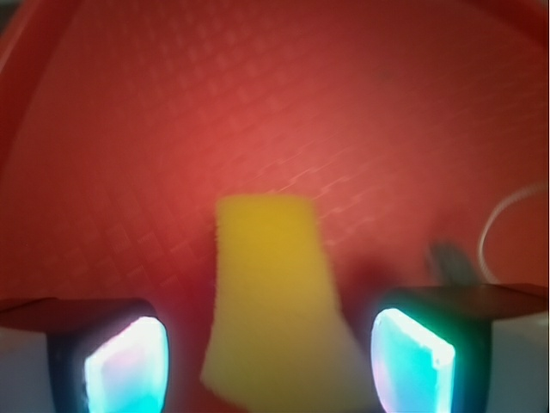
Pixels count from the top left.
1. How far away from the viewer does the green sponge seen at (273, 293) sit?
It's about 9.8 centimetres away.
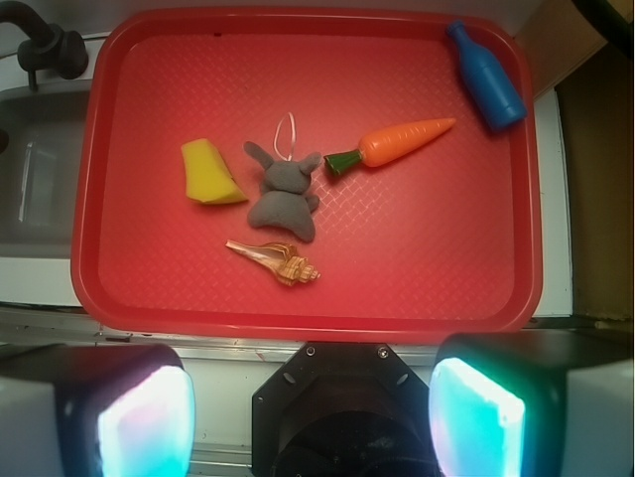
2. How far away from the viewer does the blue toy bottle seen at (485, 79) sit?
It's about 27.9 centimetres away.
